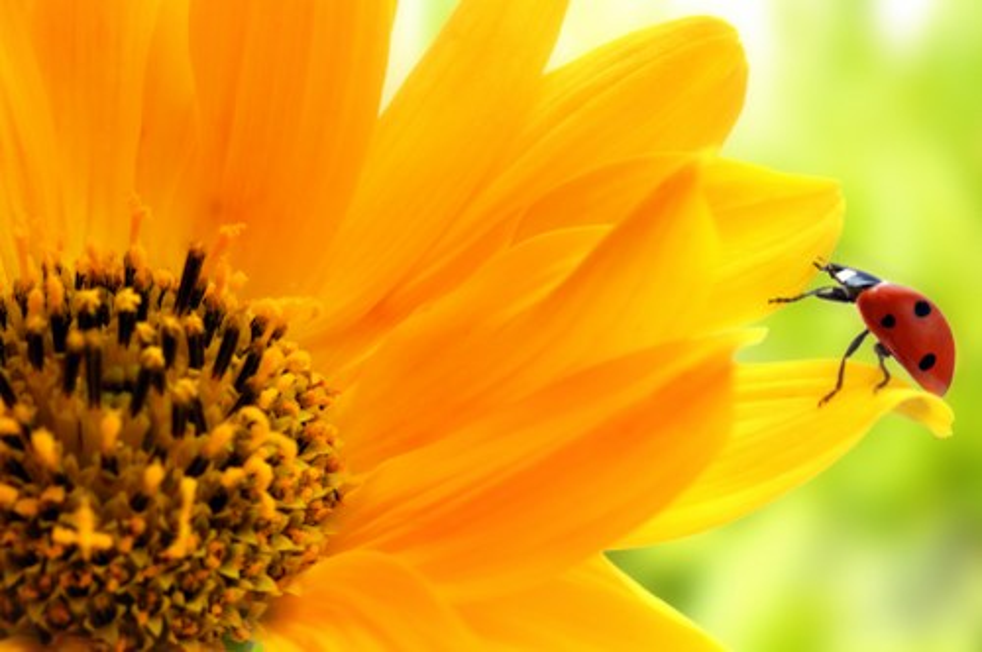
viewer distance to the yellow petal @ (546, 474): 11.7cm
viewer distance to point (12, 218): 14.4cm
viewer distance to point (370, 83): 14.2cm
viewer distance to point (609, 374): 11.7cm
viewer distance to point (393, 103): 14.3cm
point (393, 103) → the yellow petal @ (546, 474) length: 3.4cm
